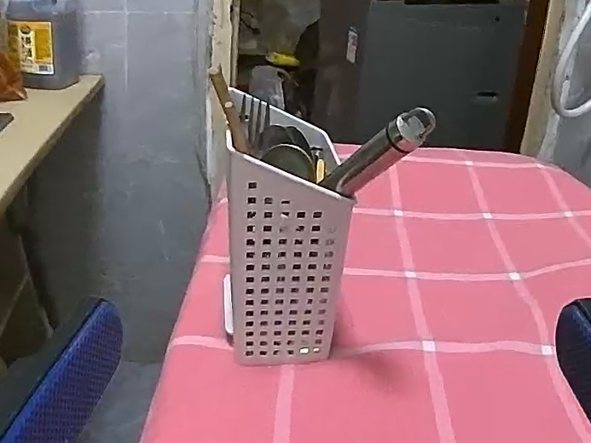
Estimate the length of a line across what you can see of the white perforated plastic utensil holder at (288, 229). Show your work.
Real size ≈ 7.1 cm
Edges: (230, 249), (346, 245)
Size in pixels = √((346 - 230)² + (249 - 245)²) = 116 px
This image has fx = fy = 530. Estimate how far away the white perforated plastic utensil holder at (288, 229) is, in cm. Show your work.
Distance = focal length × real size / size in pixels = 530 × 7.1 / 116 = 32.4 cm
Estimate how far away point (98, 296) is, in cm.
110.7
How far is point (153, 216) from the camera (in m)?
1.057
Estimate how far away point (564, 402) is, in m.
0.326
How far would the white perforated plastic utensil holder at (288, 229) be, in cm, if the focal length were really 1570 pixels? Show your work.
Distance = focal length × real size / size in pixels = 1570 × 7.1 / 116 = 96.1 cm
